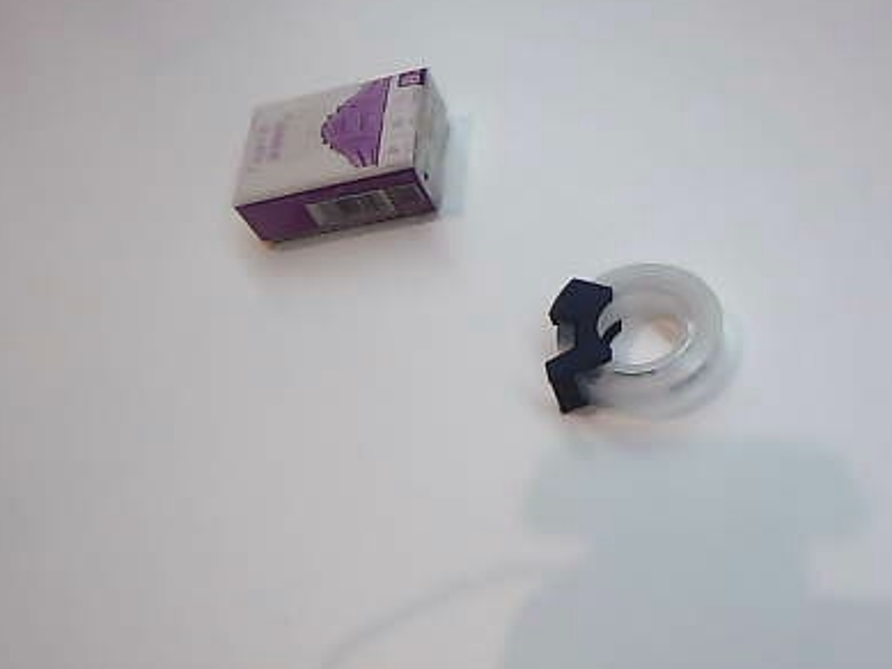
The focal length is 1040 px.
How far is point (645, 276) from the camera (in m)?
0.323
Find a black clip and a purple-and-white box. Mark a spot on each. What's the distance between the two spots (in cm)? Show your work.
Black clip: pixel (581, 298), depth ≈ 32.0 cm
Purple-and-white box: pixel (342, 159), depth ≈ 38.2 cm
Offset across the image ≈ 9.9 cm
Depth offset = 38.2 − 32.0 = 6.2 cm
Total distance = √(offset across the image² + depth offset²) = √(9.9² + 6.2²) = 11.7 cm
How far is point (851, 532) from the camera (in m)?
0.267
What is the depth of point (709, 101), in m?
0.372
